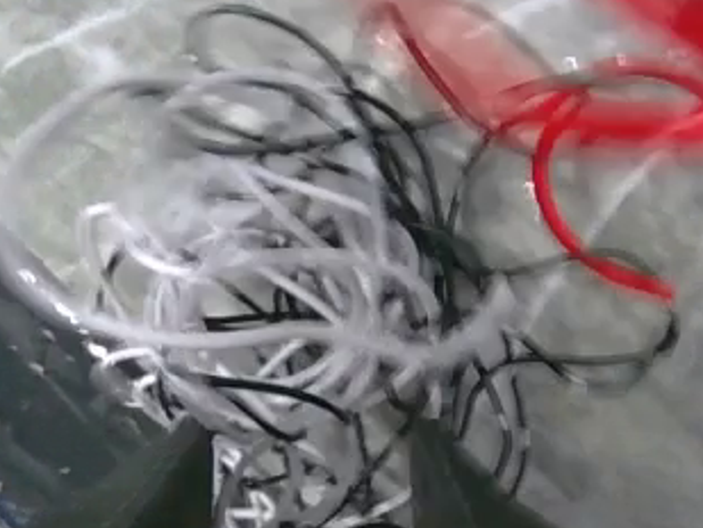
[request] depth of the surface at <535, 285>
Options: 16.3 centimetres | 25.5 centimetres
[reply] 16.3 centimetres
[request] need distance the surface at <167, 246> to the surface at <588, 351>
Options: 16.9 centimetres | 31.4 centimetres | 9.1 centimetres | 4.9 centimetres
[reply] 9.1 centimetres
[request] Guess how far the surface at <585, 221> is from the lens.
Options: 15.8 centimetres | 5.5 centimetres | 9.3 centimetres
[reply] 15.8 centimetres
[request] Is the surface at <144, 517> located more distant from the camera compared to the surface at <588, 351>?
Options: No | Yes
[reply] No
[request] What is the depth value of the surface at <226, 347>?
Options: 29.2 centimetres | 43.8 centimetres | 65.7 centimetres | 19.4 centimetres
[reply] 19.4 centimetres
[request] I want to know how far the surface at <617, 485> is from the camera.
Options: 16.4 centimetres | 10.6 centimetres
[reply] 16.4 centimetres
[request] What is the distance between the surface at <617, 485> and the surface at <226, 347>, measured point to point?
Options: 6.0 centimetres | 12.3 centimetres | 8.6 centimetres
[reply] 8.6 centimetres
